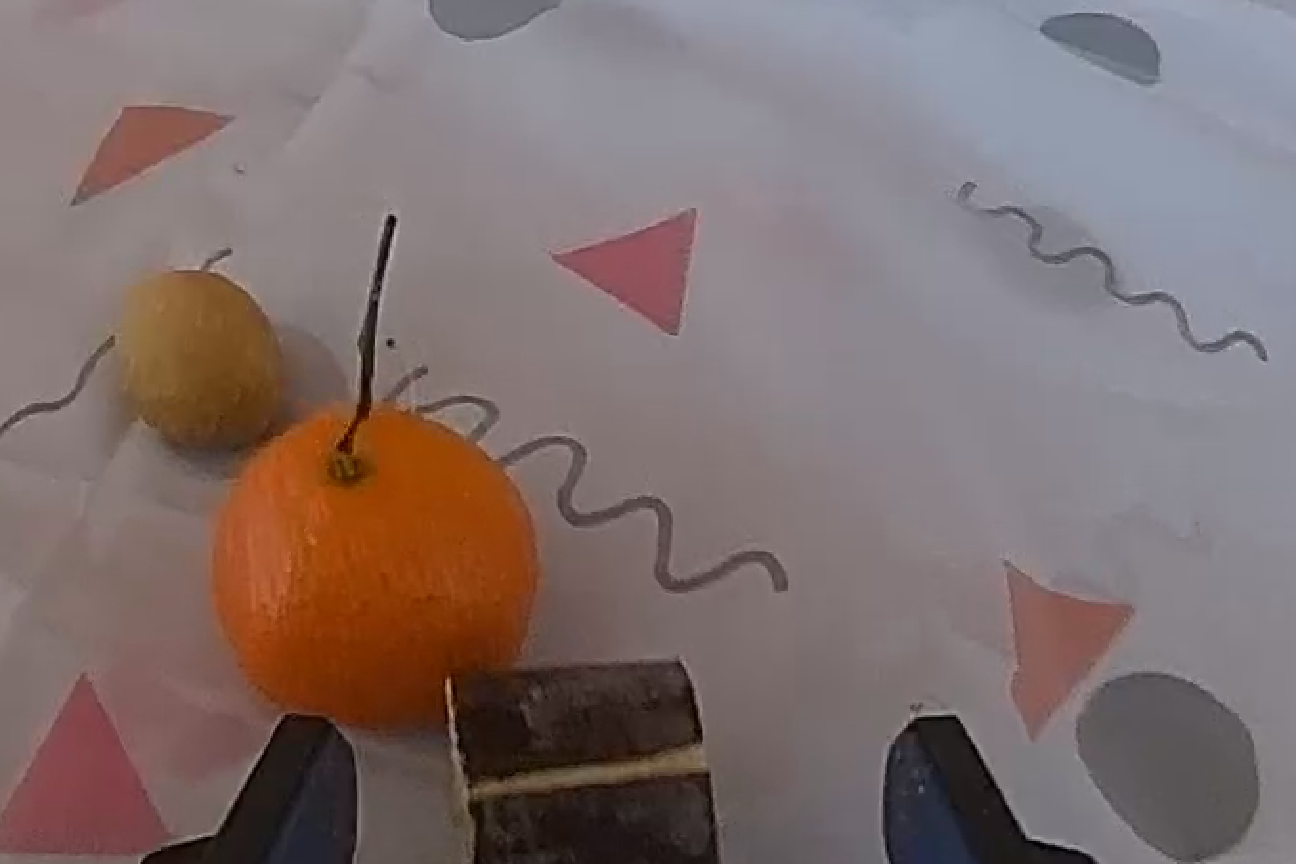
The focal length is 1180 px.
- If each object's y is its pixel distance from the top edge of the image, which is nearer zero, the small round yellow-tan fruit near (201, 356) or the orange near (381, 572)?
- the small round yellow-tan fruit
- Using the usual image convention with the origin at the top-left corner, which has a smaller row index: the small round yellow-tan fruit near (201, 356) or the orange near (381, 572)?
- the small round yellow-tan fruit
